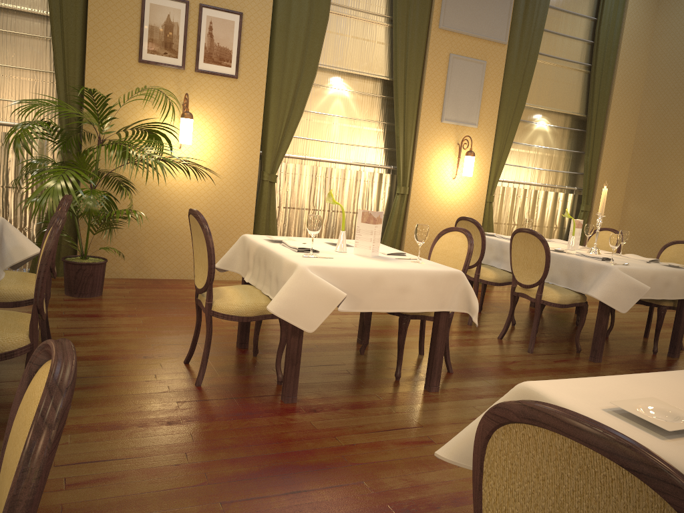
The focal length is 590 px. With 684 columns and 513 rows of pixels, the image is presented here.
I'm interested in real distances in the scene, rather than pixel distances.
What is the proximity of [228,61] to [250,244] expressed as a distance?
2.72 meters

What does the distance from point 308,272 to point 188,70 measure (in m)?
3.43

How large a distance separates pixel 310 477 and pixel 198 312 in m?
1.42

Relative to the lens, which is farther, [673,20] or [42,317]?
[673,20]

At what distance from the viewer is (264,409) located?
3042mm

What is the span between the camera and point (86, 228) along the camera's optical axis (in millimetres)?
5450

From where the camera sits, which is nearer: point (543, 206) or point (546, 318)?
point (546, 318)

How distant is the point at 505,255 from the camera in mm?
5459

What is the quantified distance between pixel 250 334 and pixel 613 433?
3.66 m

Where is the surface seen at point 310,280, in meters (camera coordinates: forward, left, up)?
(2.97, 0.16, -0.12)

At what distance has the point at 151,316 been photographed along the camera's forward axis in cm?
449

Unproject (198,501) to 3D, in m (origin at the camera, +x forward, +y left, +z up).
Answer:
(2.17, 0.53, -0.90)

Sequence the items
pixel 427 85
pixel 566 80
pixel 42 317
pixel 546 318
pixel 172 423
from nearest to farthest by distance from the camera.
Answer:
pixel 42 317 → pixel 172 423 → pixel 546 318 → pixel 427 85 → pixel 566 80

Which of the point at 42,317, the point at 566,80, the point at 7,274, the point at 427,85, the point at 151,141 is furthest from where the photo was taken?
the point at 566,80

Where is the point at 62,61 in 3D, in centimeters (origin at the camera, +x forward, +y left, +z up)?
(516, 243, 170)

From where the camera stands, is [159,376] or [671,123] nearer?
[159,376]

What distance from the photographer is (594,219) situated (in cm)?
815

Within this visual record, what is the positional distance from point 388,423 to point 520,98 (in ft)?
17.9

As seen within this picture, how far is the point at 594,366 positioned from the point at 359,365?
1.87 m

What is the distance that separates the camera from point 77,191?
16.5ft

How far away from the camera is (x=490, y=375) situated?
13.0 ft

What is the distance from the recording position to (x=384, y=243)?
271 inches

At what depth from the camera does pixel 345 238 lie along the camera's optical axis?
361 centimetres
